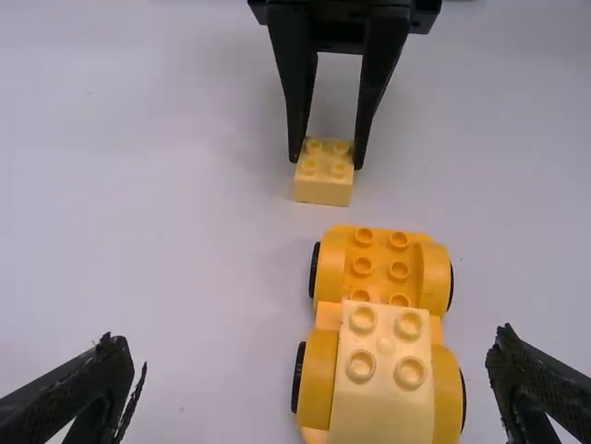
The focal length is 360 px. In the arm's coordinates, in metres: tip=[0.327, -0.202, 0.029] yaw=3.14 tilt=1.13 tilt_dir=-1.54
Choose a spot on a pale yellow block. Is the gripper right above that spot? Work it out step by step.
Pale yellow block: pixel (383, 378)
Spot straight below the gripper: (313, 393)
Offset right in the picture ≈ 0.023 m
Offset up in the picture ≈ 0.002 m
Picture right, in the arm's axes = (cos(yaw), sin(yaw)) = (cos(3.14), sin(3.14)) = (-1.000, 0.002)
Picture up, in the arm's axes = (-sin(yaw), cos(yaw)) = (-0.002, -1.000)
Move = offset right × picture right + offset up × picture up = 0.023 × (-1.000, 0.002) + 0.002 × (-0.002, -1.000) = (-0.023, -0.002) m
New position = tip + move = (0.327, -0.202) + (-0.023, -0.002) = (0.304, -0.204) m
Length of the move = √((-0.023)² + (-0.002)²) = 0.023 m
Lined up (within 0.02 m)? 0.023 ≥ 0.02, so no
